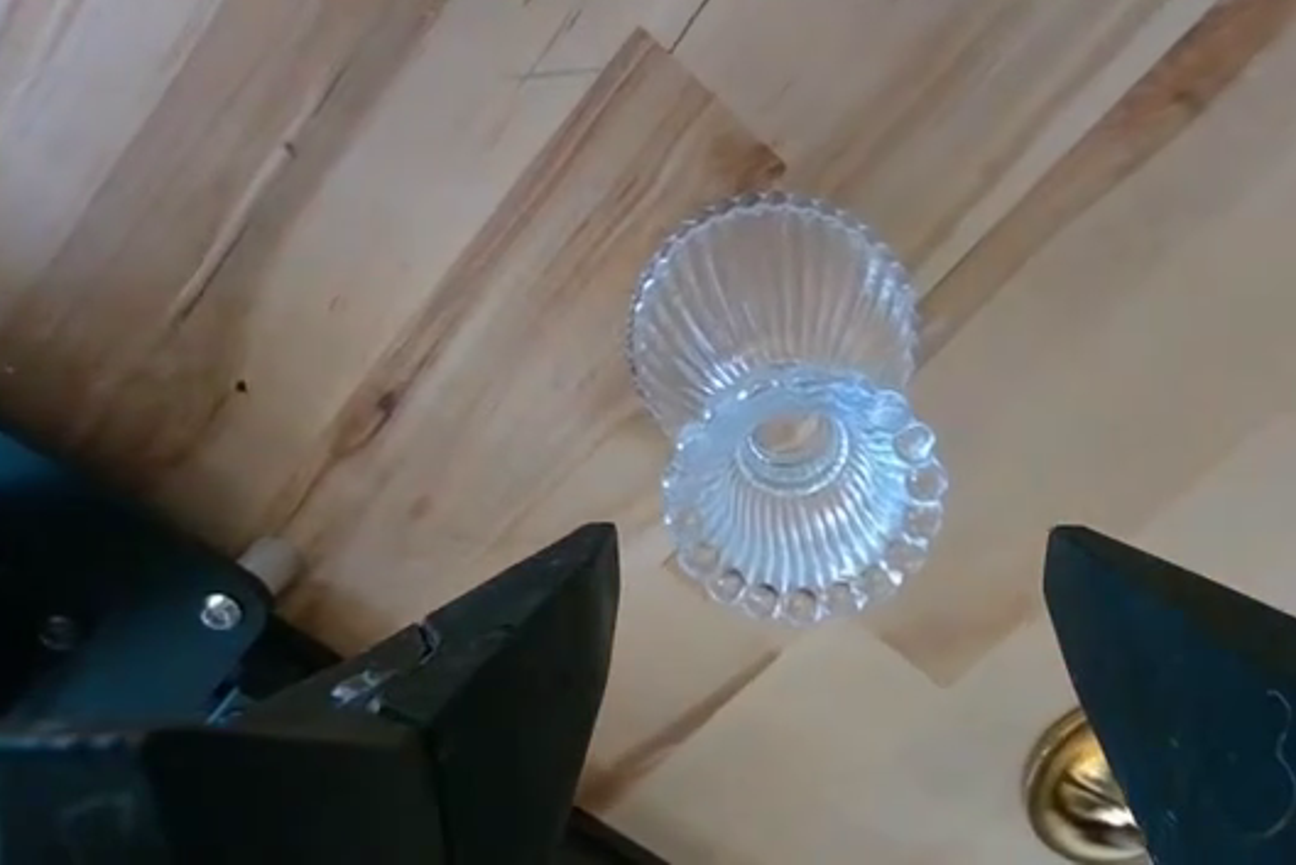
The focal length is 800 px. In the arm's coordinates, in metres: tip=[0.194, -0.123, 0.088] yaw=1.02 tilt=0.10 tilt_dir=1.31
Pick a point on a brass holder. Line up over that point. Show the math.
Brass holder: pixel (1081, 817)
Where the gripper would land: (819, 540)
Error right in the image ≈ 0.098 m
Error up in the image ≈ -0.136 m
Image right, in the arm's axes = (cos(yaw), sin(yaw)) = (cos(1.02), sin(1.02)) = (0.523, 0.852)
Image up, in the arm's axes = (-sin(yaw), cos(yaw)) = (-0.852, 0.523)
Move = error right × image right + error up × image up = 0.098 × (0.523, 0.852) + (-0.136) × (-0.852, 0.523) = (0.167, 0.012) m
Target = tip + move = (0.194, -0.123) + (0.167, 0.012) = (0.361, -0.111) m
Distance to move = √(0.167² + 0.012²) = 0.167 m
Lined up before moving (within 0.02 m)? 0.167 ≥ 0.02, so no
